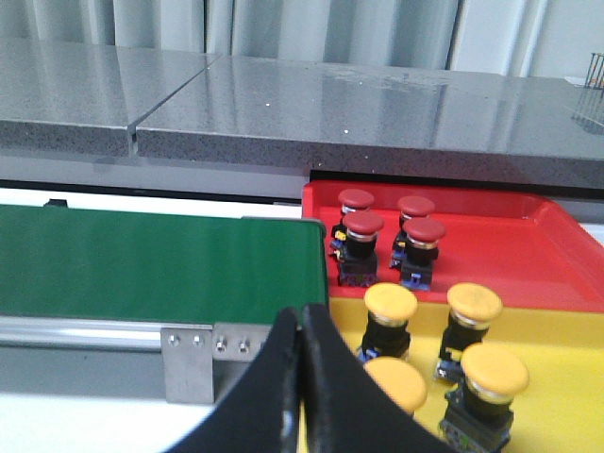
* **farther from lens, point (x=55, y=176) or point (x=52, y=248):** point (x=55, y=176)
* **lens-to-point (x=115, y=382) distance (mm):** 344
* **farther object (point (x=156, y=339) | point (x=468, y=266)):** point (x=468, y=266)
* **point (x=376, y=39) z distance from camera (mm):** 1160
